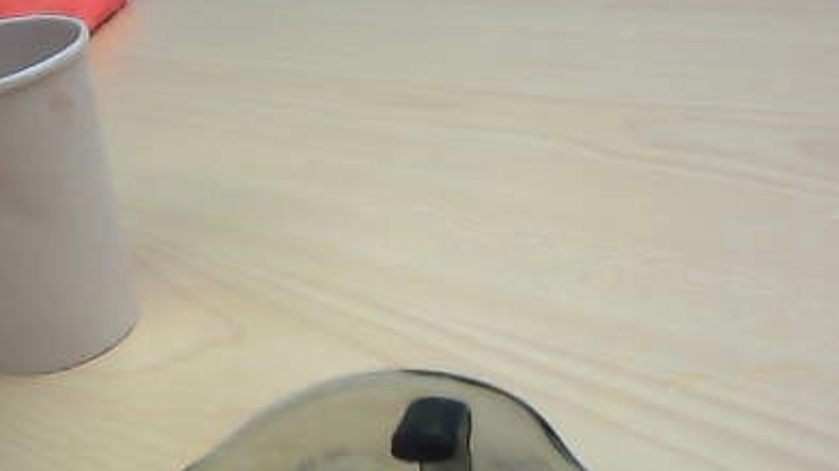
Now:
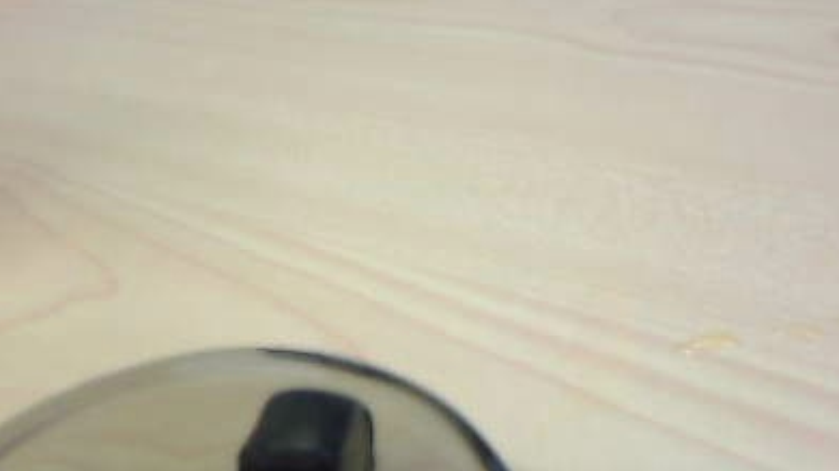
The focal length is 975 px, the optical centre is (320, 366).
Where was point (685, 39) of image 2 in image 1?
[684, 147]
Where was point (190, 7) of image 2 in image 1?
[277, 109]
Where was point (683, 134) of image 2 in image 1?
[678, 225]
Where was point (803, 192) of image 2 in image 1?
[766, 272]
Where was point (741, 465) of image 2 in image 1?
[705, 464]
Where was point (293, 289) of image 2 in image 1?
[378, 339]
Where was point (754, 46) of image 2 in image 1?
[738, 154]
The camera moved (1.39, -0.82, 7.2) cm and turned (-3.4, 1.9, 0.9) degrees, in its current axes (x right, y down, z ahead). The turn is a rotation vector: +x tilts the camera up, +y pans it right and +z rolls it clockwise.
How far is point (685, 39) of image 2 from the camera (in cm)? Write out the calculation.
In image 1: (684, 147)
Lens distortion: small
Without the rotation = (684, 147) rotated by (3.4, -1.9, -0.9) degrees = (649, 83)
Disparity in y = 83 - 39 = 44 px
Pixels from centre = 83 - 366 = -283 px
Depth = (focal length * move down - pixels from centre * move ahead) / disparity = (975 * (-0.82) - (-283) * 7.2) / 44 = (-799.5 - (-2037.6)) / 44 = 1238.1 / 44 = 28.1 cm
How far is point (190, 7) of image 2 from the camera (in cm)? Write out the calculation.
In image 1: (277, 109)
Lens distortion: small
Without the rotation = (277, 109) rotated by (3.4, -1.9, -0.9) degrees = (239, 46)
Disparity in x = 239 - 190 = 49 px
Pixels from centre = 239 - 320 = -81 px
Depth = (focal length * move right - pixels from centre * move ahead) / disparity = (975 * 1.39 - (-81) * 7.2) / 49 = (1355.25 - (-583.2)) / 49 = 1938.45 / 49 = 39.6 cm
